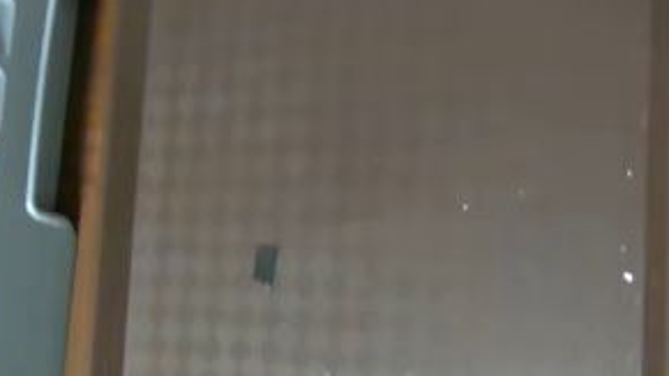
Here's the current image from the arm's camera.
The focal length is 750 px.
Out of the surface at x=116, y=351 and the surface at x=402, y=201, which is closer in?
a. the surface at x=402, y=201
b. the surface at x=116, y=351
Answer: a. the surface at x=402, y=201
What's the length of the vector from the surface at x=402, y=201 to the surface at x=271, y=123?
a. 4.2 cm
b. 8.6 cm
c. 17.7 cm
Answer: b. 8.6 cm
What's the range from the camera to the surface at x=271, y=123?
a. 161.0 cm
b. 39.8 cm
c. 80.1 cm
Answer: b. 39.8 cm
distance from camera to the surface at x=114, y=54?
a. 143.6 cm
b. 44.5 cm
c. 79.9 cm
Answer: b. 44.5 cm
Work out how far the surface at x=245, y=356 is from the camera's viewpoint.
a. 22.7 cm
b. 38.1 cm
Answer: b. 38.1 cm
